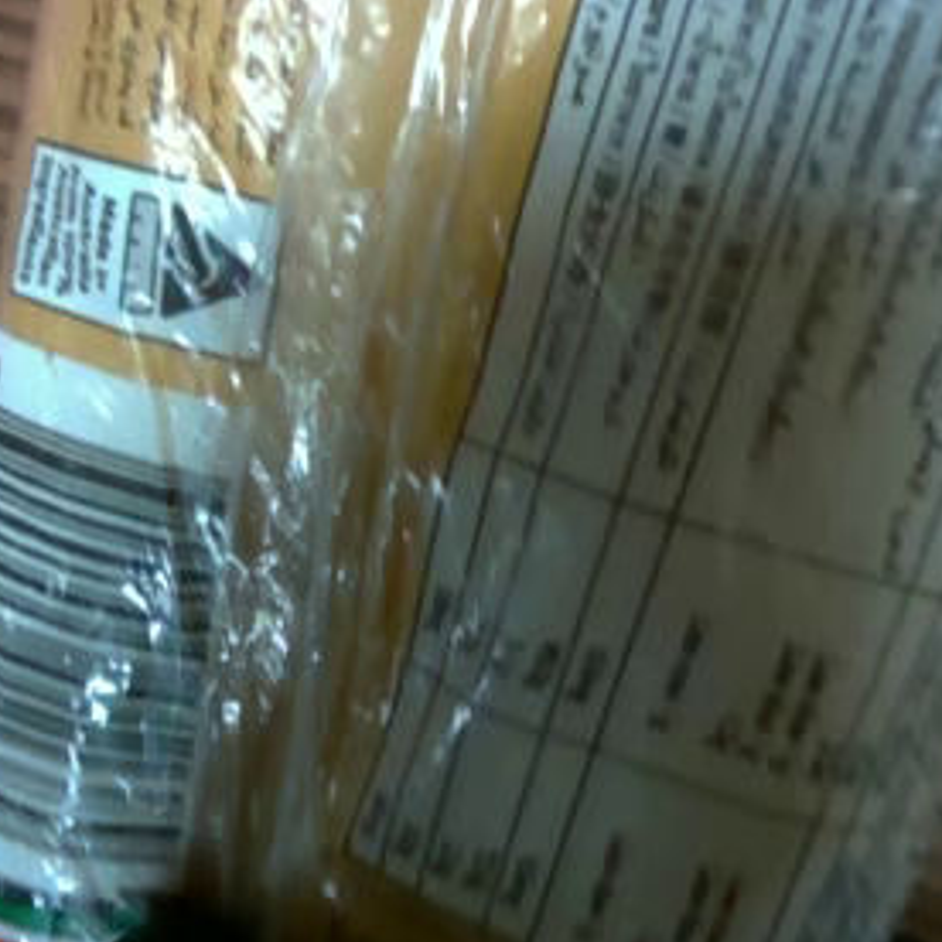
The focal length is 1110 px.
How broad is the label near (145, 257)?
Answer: 1.1 cm
